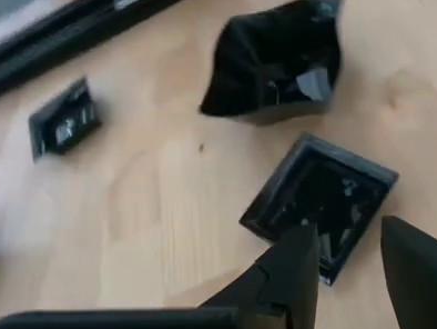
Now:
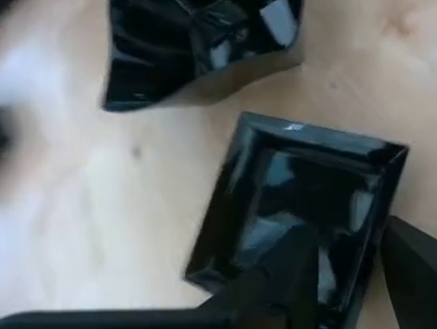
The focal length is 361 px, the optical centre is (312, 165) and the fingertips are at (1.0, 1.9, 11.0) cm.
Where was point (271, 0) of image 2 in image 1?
[309, 71]
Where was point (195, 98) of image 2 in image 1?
[253, 120]
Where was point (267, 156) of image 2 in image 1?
[310, 164]
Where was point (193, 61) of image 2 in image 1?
[256, 97]
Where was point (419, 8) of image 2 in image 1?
[405, 95]
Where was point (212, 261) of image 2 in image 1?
[257, 220]
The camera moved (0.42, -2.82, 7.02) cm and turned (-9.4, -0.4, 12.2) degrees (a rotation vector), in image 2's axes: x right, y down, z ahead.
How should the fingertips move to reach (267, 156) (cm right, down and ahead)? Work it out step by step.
Match in image 1: (310, 164)
Lens distortion: small
Corrected for the turn = (310, 164) rotated by (9.4, 0.4, -12.2) degrees = (306, 105)
Parallax in y = 105 - 156 = -51 px
Pixels from centre = 105 - 165 = -60 px
Depth = (focal length * move down - pixels from centre * move ahead) / parallax = (361 * (-2.82) - (-60) * 7.02) / (-51) = (-1018.02 - (-421.2)) / (-51) = -596.82 / (-51) = 11.7 cm
Right of the camera = (x - centre x) * depth / focal length = (267 - 312) * 11.7 / 361 = -1.5 cm
Down from the camera = (y - centre y) * depth / focal length = (156 - 165) * 11.7 / 361 = -0.3 cm
Offset = (right, down, depth) - fingertips = (-1.5, -0.3, 11.7) - (1.0, 1.9, 11.0) = (-2.5, -2.2, 0.7) cm
If I closed now, would that point be between the fingertips? no
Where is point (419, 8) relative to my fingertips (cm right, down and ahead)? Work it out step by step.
Match in image 1: (405, 95)
Lens distortion: small
Corrected for the turn = (405, 95) rotated by (9.4, 0.4, -12.2) degrees = (388, 11)
Parallax in x = 388 - 419 = -31 px
Pixels from centre = 388 - 312 = 76 px
Depth = (focal length * move right - pixels from centre * move ahead) / parallax = (361 * 0.42 - 76 * 7.02) / (-31) = (151.62 - 533.52) / (-31) = -381.9 / (-31) = 12.3 cm
Right of the camera = (x - centre x) * depth / focal length = (419 - 312) * 12.3 / 361 = 3.6 cm
Down from the camera = (y - centre y) * depth / focal length = (8 - 165) * 12.3 / 361 = -5.3 cm
Offset = (right, down, depth) - fingertips = (3.6, -5.3, 12.3) - (1.0, 1.9, 11.0) = (2.6, -7.2, 1.3) cm
If I closed now, would that point be between the fingertips? no
